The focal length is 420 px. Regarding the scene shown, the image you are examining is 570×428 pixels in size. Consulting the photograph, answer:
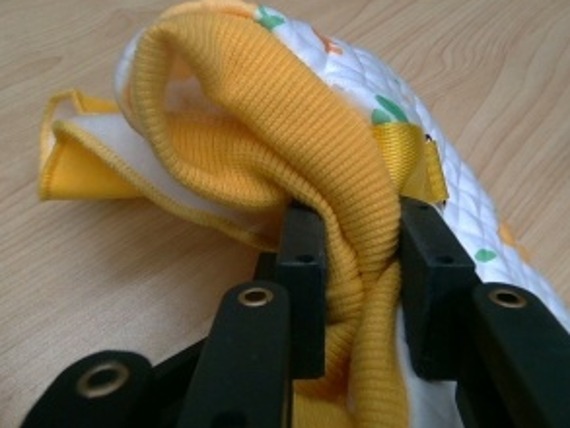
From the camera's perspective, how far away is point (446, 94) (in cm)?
24.7

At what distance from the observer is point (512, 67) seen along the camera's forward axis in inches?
10.45

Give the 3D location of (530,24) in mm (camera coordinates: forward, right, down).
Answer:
(293, 180, -139)

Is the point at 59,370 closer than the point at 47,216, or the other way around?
the point at 59,370

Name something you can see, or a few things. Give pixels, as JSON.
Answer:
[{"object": "quilted cloth", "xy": [292, 119]}]

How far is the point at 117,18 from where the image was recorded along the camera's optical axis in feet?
0.84

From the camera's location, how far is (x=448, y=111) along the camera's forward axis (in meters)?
0.24

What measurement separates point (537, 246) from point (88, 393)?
0.675ft

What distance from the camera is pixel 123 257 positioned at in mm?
181

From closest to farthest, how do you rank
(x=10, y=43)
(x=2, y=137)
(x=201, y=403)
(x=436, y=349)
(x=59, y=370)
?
(x=201, y=403), (x=436, y=349), (x=59, y=370), (x=2, y=137), (x=10, y=43)

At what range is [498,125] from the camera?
237 millimetres

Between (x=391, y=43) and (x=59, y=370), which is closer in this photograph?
(x=59, y=370)

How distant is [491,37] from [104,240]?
0.27 m

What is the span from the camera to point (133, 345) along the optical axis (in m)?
0.16

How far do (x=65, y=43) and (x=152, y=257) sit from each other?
0.479 feet

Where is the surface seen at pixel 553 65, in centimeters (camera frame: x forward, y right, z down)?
(27.1, 18.2, -10.1)

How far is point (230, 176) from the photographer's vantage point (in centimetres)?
9.5

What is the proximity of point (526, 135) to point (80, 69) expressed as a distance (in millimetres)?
253
